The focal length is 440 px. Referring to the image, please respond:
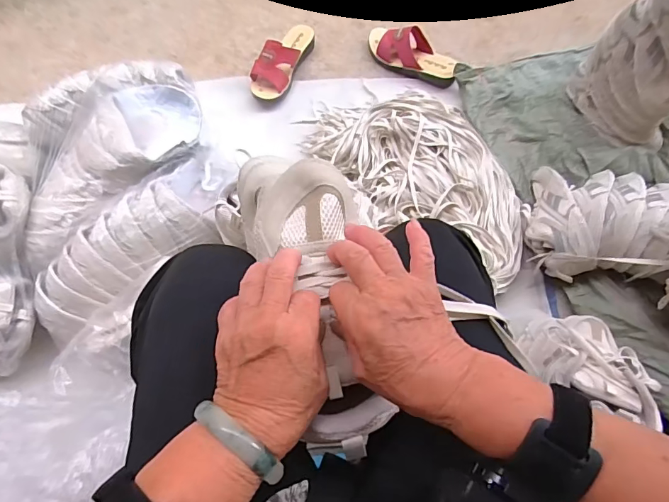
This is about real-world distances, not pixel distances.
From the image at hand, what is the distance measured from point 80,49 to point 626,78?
1.216 meters

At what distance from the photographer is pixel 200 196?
85.7cm

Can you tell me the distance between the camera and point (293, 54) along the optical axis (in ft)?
3.333

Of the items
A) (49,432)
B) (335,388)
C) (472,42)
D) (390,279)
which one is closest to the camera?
(390,279)

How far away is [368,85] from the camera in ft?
3.359

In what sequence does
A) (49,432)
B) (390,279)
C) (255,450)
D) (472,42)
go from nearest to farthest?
(255,450) → (390,279) → (49,432) → (472,42)

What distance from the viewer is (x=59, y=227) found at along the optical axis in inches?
29.19

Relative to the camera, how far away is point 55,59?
105.4 cm

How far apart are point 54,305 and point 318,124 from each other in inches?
24.15

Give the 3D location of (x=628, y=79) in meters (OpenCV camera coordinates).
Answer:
(0.572, -0.335, 0.849)

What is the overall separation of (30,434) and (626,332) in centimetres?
99.8

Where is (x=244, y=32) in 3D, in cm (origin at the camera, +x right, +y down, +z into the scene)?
(-22.8, -55.0, 110.0)

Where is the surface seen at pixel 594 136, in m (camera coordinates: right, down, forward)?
(0.572, -0.251, 0.957)

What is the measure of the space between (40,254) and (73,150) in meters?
0.198

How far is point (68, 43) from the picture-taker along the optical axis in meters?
1.074

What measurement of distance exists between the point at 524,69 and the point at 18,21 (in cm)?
128.1

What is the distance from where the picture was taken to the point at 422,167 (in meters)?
0.845

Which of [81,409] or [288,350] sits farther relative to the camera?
[81,409]

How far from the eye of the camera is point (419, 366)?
263 millimetres

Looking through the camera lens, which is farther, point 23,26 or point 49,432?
point 23,26

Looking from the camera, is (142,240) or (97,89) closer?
(142,240)

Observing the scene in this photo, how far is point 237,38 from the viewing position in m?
1.092

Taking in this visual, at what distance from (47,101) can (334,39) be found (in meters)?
0.646
